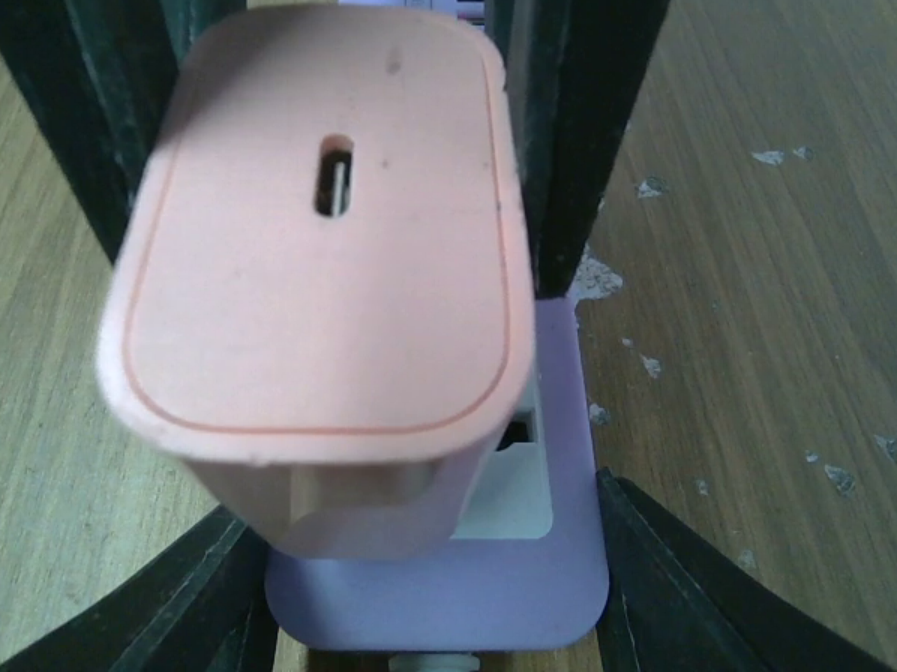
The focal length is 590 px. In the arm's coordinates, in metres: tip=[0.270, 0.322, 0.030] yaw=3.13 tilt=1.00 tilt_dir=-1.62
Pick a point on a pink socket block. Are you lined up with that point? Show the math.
Pink socket block: pixel (332, 365)
Where the gripper would land, going straight down: (435, 516)
Error right in the image ≈ -0.010 m
Error up in the image ≈ -0.005 m, after correcting for the viewing angle (in raw pixels, the point is above the landing spot)
Image right, in the arm's axes = (cos(yaw), sin(yaw)) = (cos(3.13), sin(3.13)) = (-1.000, 0.012)
Image up, in the arm's axes = (-sin(yaw), cos(yaw)) = (-0.012, -1.000)
Move = error right × image right + error up × image up = -0.010 × (-1.000, 0.012) + (-0.005) × (-0.012, -1.000) = (0.010, 0.005) m
Target = tip + move = (0.270, 0.322) + (0.010, 0.005) = (0.280, 0.327) m
Distance to move = √(0.010² + 0.005²) = 0.011 m
Lined up (within 0.02 m)? 0.011 < 0.02, so yes
